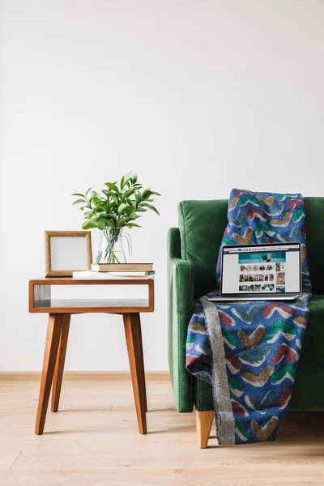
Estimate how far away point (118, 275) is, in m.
1.728
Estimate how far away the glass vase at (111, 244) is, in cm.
185.6
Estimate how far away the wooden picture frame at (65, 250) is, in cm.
186.3
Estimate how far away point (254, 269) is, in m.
1.716
